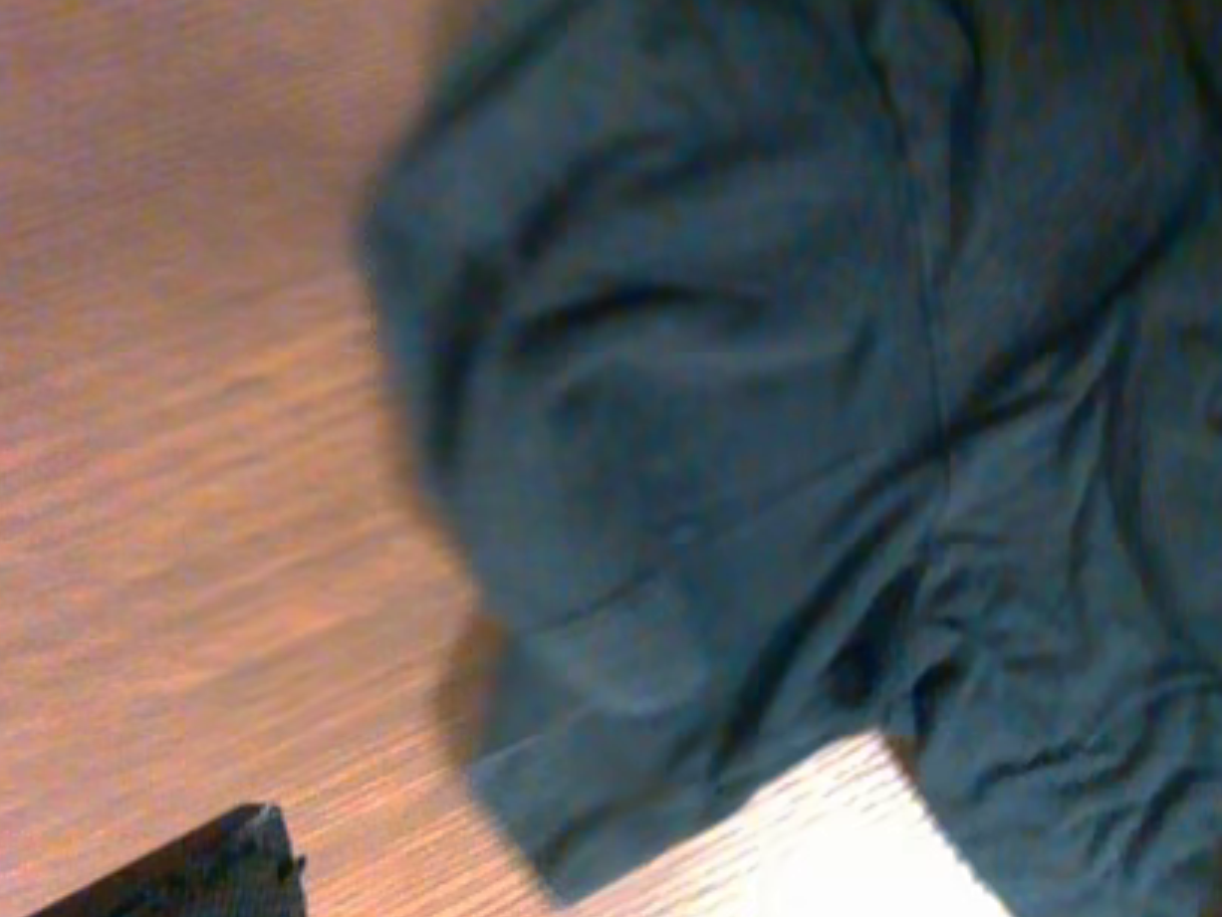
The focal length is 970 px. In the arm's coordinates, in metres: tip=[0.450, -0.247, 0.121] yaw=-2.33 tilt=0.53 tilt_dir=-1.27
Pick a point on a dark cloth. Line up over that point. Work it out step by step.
Dark cloth: pixel (1041, 362)
Going straight down, the gripper lands at: (605, 687)
Offset right in the picture ≈ 0.112 m
Offset up in the picture ≈ 0.077 m
Picture right, in the arm's axes = (cos(yaw), sin(yaw)) = (cos(-2.33), sin(-2.33)) = (-0.688, -0.725)
Picture up, in the arm's axes = (-sin(yaw), cos(yaw)) = (0.725, -0.688)
Move = offset right · picture right + offset up · picture up = 0.112 · (-0.688, -0.725) + 0.077 · (0.725, -0.688) = (-0.021, -0.134) m
Target = tip + move = (0.450, -0.247) + (-0.021, -0.134) = (0.429, -0.381) m
Length of the move = √((-0.021)² + (-0.134)²) = 0.136 m
Already lined up (within 0.02 m)? 0.136 ≥ 0.02, so no
